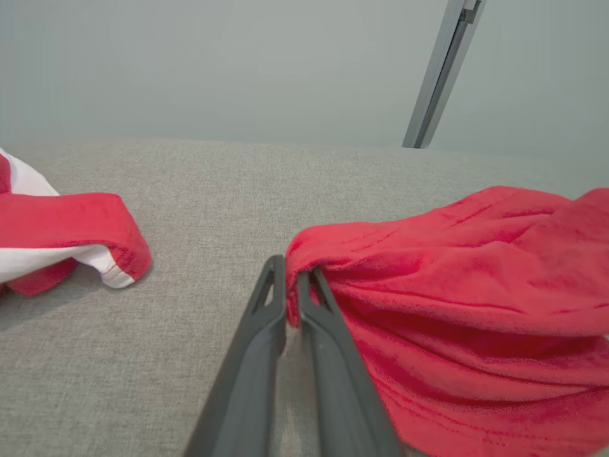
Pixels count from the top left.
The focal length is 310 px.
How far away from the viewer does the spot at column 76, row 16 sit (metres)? approx. 0.477 m
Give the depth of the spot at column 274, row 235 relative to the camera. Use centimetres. approx. 20.9 cm
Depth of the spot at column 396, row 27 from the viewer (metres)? approx. 0.535 m
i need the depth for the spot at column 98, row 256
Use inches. approx. 6.0 in
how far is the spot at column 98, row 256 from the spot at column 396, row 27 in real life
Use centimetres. approx. 58.2 cm
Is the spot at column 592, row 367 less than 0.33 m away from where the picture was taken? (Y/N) Y
